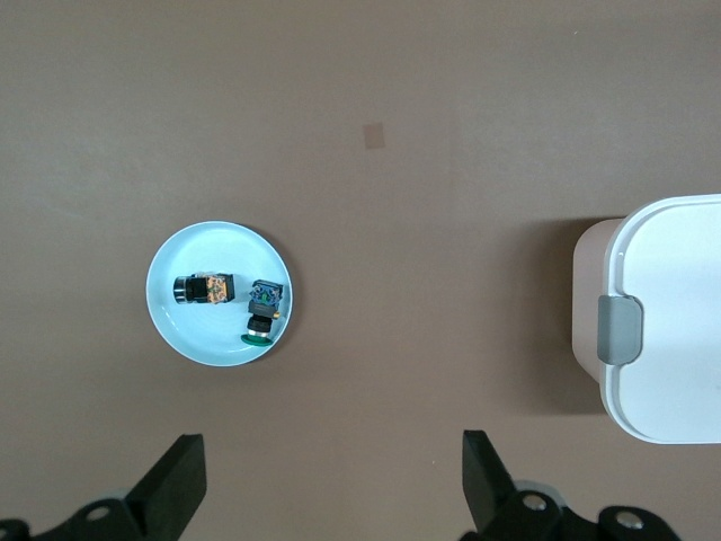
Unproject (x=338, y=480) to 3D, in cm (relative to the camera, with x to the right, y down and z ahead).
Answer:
(-3.5, 27.9, 59.2)

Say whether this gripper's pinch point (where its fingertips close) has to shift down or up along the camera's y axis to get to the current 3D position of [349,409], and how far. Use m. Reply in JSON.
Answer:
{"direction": "down", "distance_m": 0.115}

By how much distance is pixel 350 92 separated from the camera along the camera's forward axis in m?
0.523

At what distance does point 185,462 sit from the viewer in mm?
134

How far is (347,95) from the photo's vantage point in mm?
523

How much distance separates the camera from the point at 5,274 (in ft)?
1.854

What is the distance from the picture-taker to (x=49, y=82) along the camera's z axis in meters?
0.531

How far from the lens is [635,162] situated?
1.722 ft

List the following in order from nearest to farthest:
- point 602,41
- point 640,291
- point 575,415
point 640,291
point 602,41
point 575,415

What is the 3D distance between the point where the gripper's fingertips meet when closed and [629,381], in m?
0.353

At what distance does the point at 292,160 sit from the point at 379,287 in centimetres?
19.1

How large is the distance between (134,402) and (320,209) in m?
0.363

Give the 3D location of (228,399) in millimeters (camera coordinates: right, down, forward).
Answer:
(-181, 165, 581)

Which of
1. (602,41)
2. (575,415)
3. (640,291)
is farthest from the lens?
(575,415)

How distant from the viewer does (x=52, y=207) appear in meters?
0.552

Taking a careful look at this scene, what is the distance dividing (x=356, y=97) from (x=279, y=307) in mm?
272

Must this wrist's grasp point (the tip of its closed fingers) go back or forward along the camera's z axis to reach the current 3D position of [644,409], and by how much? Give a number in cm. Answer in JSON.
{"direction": "forward", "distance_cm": 24.2}

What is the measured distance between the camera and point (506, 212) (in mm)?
538

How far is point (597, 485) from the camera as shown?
0.583 meters

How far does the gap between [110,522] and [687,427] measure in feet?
1.584

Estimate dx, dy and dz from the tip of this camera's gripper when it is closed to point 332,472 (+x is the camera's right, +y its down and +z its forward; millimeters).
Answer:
(-32, 206, 427)

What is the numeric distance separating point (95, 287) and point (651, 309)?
2.084 ft

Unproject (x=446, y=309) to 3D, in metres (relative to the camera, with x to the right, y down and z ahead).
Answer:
(0.105, 0.043, 0.556)

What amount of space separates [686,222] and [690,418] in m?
0.183

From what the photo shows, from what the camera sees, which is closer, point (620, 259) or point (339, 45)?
point (620, 259)
